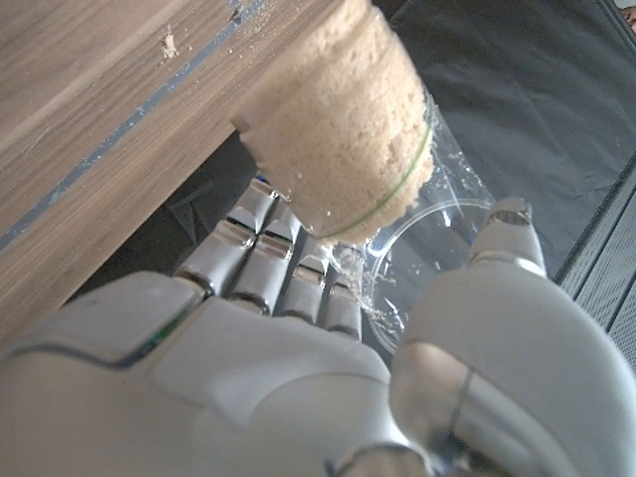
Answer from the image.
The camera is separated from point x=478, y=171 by 0.740 m.
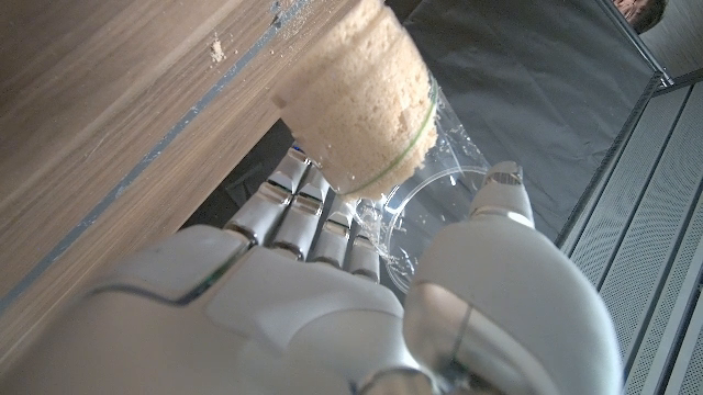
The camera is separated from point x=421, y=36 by 0.674 m.
